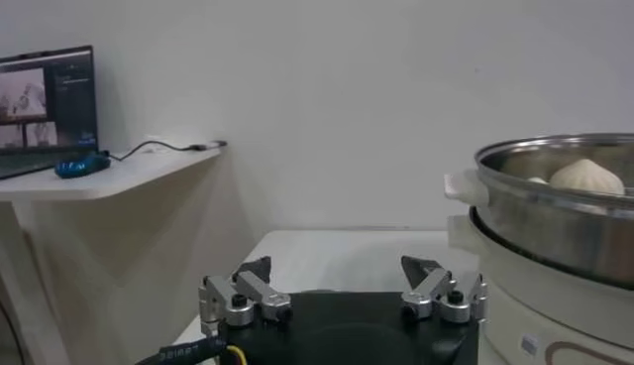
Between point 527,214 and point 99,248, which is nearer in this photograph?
point 527,214

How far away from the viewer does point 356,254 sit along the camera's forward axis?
64.0 cm

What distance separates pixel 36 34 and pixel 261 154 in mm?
665

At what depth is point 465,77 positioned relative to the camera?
614 mm

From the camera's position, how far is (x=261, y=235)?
2.718 feet

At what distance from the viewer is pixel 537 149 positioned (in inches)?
17.36

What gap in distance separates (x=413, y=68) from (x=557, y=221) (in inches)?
17.65

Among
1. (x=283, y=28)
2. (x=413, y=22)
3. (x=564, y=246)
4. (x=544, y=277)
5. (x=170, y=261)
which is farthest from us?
(x=170, y=261)

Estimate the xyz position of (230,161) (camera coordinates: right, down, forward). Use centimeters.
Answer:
(-21.8, -5.9, 78.9)

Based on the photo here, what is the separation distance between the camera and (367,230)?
74.5 cm

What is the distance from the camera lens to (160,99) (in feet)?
2.590

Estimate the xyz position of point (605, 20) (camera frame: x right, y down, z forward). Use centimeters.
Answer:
(47.5, -27.4, 53.7)

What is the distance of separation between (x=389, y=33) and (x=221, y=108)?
40.4 cm

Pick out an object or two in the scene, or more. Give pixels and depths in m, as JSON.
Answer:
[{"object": "baozi", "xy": [586, 177], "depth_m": 0.387}, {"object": "steamer", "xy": [555, 213], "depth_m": 0.264}]

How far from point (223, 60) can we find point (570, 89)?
0.688 meters

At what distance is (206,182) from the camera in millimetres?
822

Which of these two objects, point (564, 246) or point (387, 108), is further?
point (387, 108)

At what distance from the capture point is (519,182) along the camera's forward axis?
28.9 centimetres
